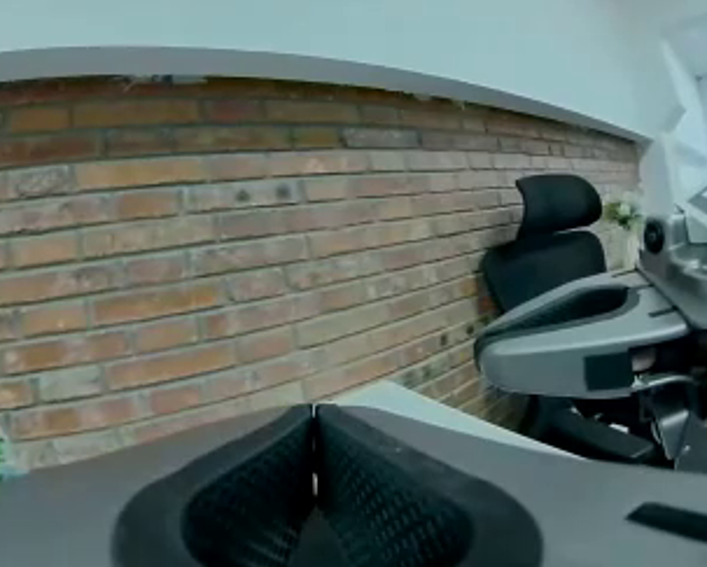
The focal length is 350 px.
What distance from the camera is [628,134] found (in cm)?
161.3

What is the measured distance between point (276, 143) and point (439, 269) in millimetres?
531

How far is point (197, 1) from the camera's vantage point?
1.424 feet

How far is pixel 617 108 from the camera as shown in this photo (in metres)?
1.402

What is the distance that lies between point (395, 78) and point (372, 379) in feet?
2.287

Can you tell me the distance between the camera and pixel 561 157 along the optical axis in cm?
134.6

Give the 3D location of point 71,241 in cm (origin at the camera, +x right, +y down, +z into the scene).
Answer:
(-47.8, -6.0, 48.7)

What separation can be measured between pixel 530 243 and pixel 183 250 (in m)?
0.978

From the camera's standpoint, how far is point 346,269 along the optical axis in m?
0.781

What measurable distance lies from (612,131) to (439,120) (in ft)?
4.213

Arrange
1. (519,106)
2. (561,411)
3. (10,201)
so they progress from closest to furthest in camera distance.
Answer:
(10,201) < (561,411) < (519,106)

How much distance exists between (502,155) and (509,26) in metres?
0.414

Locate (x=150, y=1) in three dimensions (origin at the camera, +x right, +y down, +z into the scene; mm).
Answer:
(-315, -443, 395)

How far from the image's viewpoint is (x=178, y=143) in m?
0.575

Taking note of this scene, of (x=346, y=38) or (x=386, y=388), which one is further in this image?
(x=386, y=388)

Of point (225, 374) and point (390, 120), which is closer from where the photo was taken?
point (225, 374)

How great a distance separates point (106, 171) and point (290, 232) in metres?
0.373

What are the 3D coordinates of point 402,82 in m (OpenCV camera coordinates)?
(0.125, -0.471, 0.753)

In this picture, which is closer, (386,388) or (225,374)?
(225,374)

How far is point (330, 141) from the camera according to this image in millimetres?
748

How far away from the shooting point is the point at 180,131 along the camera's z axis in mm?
575

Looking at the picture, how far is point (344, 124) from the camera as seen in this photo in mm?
767

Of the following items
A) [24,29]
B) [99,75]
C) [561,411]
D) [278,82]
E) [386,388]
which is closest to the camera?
[24,29]
